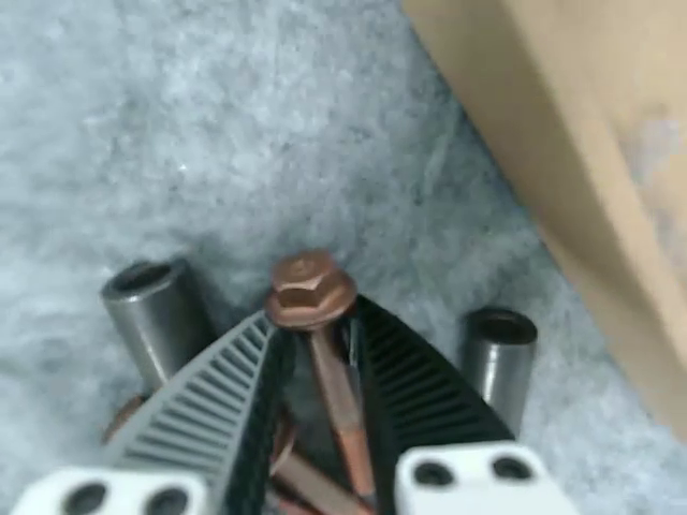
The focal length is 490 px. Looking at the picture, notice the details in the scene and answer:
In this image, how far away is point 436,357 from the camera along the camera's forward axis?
0.334 feet

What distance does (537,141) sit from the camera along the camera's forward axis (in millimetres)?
94

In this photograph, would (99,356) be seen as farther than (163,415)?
Yes

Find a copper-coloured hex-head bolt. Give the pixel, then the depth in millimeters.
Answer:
(329, 377), 116 millimeters

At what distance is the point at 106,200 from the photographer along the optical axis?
0.361ft

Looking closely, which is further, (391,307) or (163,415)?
(391,307)

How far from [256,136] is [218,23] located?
2.4 cm

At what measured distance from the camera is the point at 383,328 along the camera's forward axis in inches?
4.36

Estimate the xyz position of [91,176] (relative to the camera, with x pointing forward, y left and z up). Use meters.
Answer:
(0.108, 0.054, 0.018)

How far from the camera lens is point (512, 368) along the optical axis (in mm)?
125

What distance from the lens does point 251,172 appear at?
110mm

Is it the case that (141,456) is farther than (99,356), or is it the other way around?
(99,356)

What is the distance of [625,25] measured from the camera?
110 millimetres

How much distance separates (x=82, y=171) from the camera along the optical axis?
0.108 meters

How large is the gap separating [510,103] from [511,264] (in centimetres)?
4.8

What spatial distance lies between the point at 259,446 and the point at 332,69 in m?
0.079

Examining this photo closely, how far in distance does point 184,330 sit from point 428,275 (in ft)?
0.202

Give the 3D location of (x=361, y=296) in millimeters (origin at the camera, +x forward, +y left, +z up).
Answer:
(121, -6, -10)
